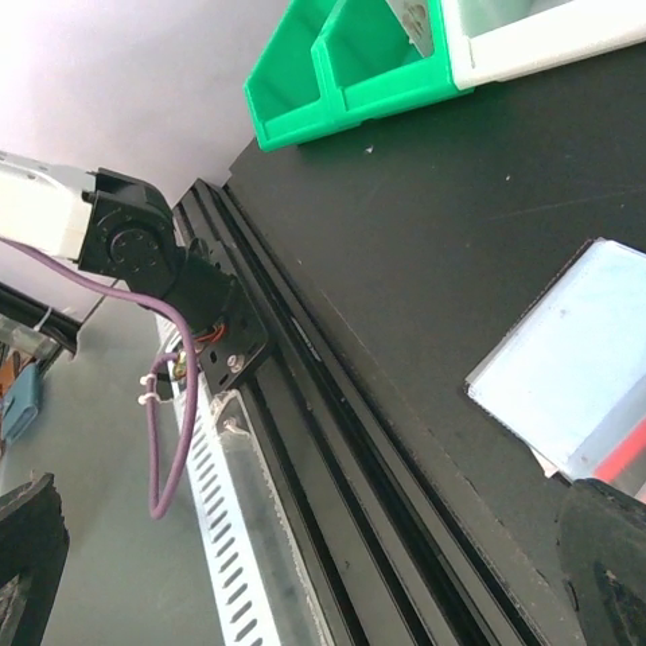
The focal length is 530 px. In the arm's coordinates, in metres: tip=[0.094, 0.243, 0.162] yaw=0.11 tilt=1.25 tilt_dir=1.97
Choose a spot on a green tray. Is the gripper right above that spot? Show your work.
Green tray: pixel (338, 66)
Spot straight below the gripper: (604, 629)
Offset right in the image ~ -0.050 m
Offset up in the image ~ 0.405 m
Image right, in the arm's axes = (cos(yaw), sin(yaw)) = (cos(0.11), sin(0.11)) = (0.994, 0.110)
Image up, in the arm's axes = (-sin(yaw), cos(yaw)) = (-0.110, 0.994)
Move = offset right * image right + offset up * image up = -0.050 * (0.994, 0.110) + 0.405 * (-0.110, 0.994) = (-0.094, 0.397) m
Goal = tip + move = (0.094, 0.243) + (-0.094, 0.397) = (0.000, 0.640) m
Distance to move = sqrt((-0.094)**2 + 0.397**2) = 0.408 m
Lined up (within 0.02 m)? 0.408 >= 0.02, so no
